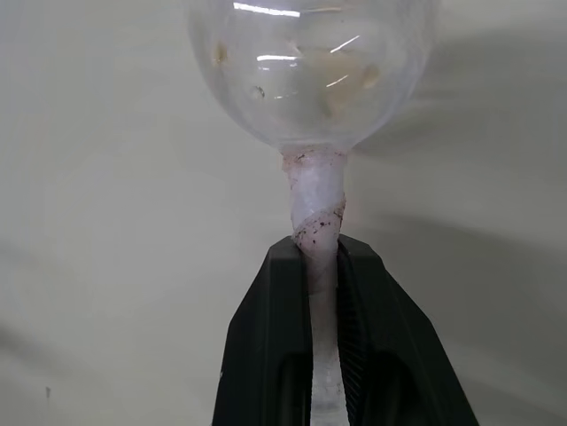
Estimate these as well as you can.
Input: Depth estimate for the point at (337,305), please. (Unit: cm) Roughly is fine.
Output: It's about 8 cm away.
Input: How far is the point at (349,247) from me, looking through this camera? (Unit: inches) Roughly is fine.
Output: 3 in.
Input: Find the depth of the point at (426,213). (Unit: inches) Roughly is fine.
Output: About 4 in from the camera.
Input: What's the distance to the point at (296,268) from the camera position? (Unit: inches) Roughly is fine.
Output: 3 in or so.
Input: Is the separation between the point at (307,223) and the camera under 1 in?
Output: No.
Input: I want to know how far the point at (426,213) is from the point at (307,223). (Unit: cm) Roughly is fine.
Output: They're about 5 cm apart.
